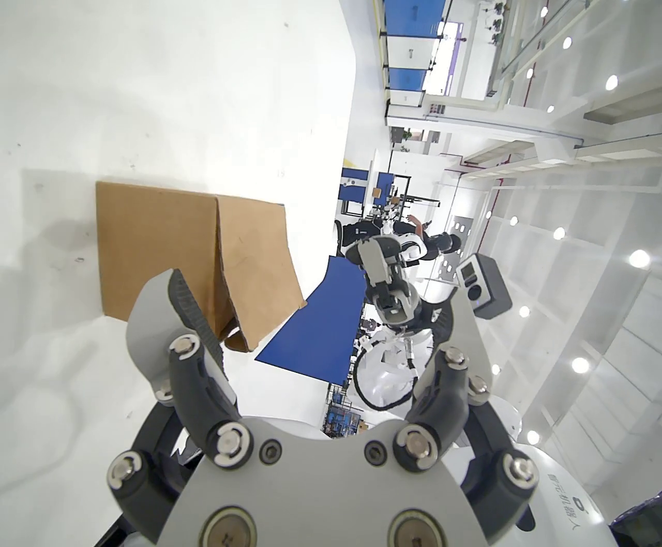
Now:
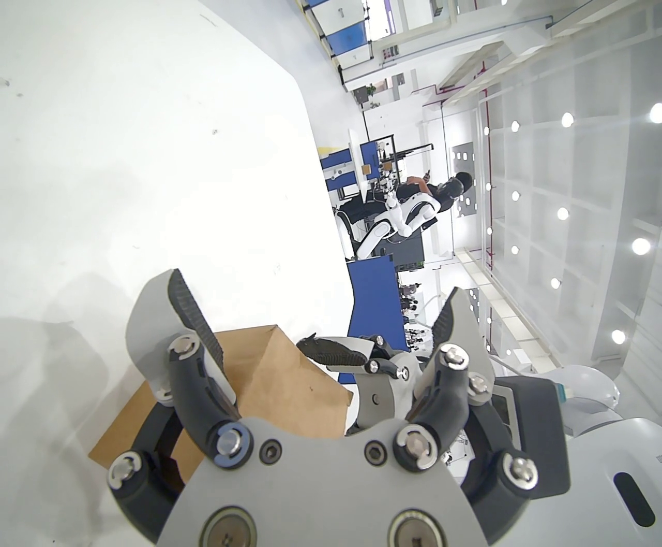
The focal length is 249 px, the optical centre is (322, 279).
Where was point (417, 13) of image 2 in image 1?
[473, 87]
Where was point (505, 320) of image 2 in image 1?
hidden
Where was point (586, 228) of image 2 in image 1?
[539, 330]
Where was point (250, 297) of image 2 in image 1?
[251, 166]
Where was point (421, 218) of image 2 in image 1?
[406, 255]
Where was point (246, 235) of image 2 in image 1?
[270, 119]
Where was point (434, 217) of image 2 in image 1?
[417, 260]
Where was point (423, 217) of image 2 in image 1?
[408, 255]
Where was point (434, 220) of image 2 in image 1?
[417, 262]
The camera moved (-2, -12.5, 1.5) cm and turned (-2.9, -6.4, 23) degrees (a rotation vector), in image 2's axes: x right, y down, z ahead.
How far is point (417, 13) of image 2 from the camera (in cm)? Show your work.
In image 1: (473, 87)
Lens distortion: too large to triangulate
Depth: about 438.0 cm
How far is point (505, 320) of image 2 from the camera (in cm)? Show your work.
In image 1: hidden, so can't triangulate
Depth: about 599.3 cm
